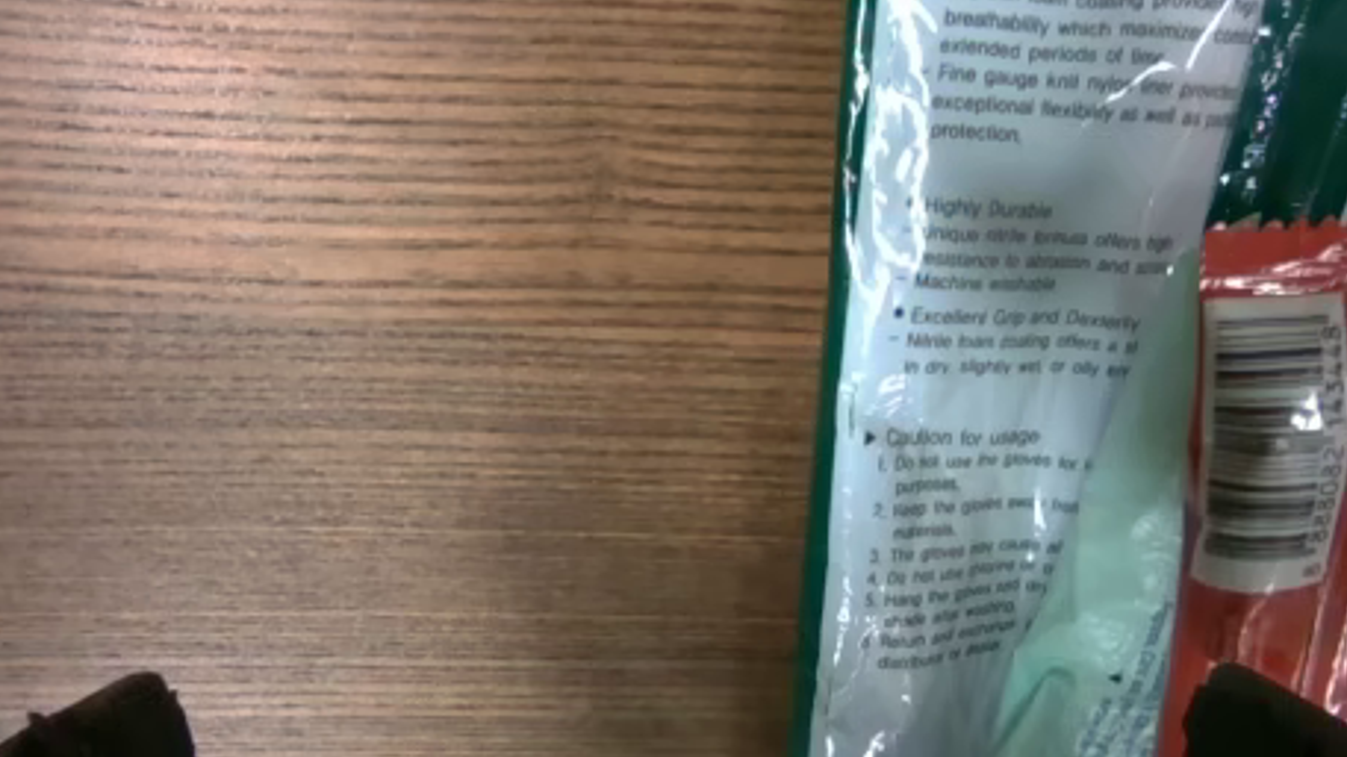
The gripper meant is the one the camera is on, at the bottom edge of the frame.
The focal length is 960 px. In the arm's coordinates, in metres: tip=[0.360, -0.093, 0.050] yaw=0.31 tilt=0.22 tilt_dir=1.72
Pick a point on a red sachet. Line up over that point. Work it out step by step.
Red sachet: at (1318, 351)
Going straight down, the gripper lands at: (670, 515)
Offset right in the picture: about 0.065 m
Offset up in the picture: about 0.037 m
Picture right, in the arm's axes = (cos(yaw), sin(yaw)) = (cos(0.31), sin(0.31)) = (0.952, 0.305)
Picture up, in the arm's axes = (-sin(yaw), cos(yaw)) = (-0.305, 0.952)
Move = offset right * picture right + offset up * picture up = 0.065 * (0.952, 0.305) + 0.037 * (-0.305, 0.952) = (0.051, 0.055) m
New position = tip + move = (0.360, -0.093) + (0.051, 0.055) = (0.411, -0.038) m
Distance to move = sqrt(0.051^2 + 0.055^2) = 0.075 m
Already lined up (within 0.02 m)? 0.075 >= 0.02, so no
